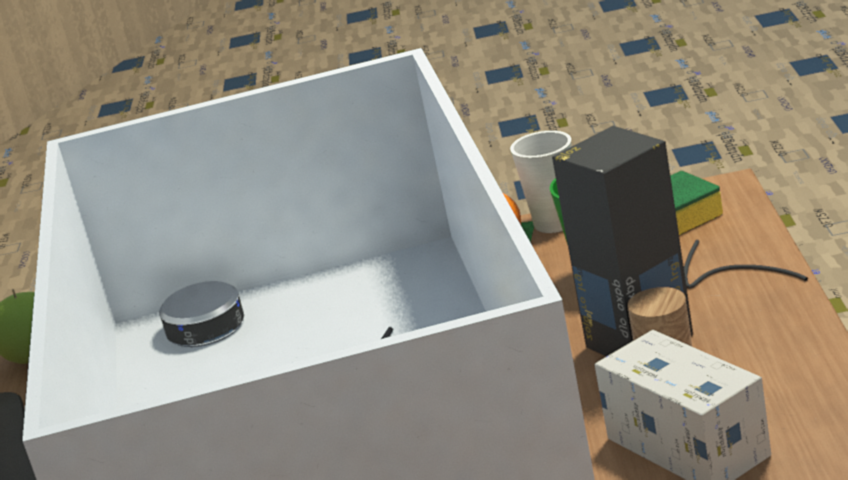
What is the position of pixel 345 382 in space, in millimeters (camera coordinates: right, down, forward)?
(-57, 104, 1216)

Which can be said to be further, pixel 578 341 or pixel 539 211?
pixel 539 211

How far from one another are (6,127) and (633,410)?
3.61 meters

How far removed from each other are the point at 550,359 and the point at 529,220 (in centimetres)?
61.9

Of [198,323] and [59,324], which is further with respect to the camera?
[198,323]

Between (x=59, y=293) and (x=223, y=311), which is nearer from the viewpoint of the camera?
(x=59, y=293)

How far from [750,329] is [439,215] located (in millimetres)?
412

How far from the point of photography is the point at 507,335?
48.15 inches

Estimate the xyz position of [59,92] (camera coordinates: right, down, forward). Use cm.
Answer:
(-106.8, -43.2, 489.3)

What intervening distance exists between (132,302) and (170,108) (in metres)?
2.93

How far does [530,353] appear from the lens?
1233 mm

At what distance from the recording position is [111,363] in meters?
1.69

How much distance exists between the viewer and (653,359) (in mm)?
1394

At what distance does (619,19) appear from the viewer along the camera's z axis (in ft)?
15.10

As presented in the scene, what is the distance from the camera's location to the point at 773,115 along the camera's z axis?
12.600 feet

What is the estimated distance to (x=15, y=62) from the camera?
15.501ft

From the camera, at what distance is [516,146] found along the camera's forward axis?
180.1 centimetres
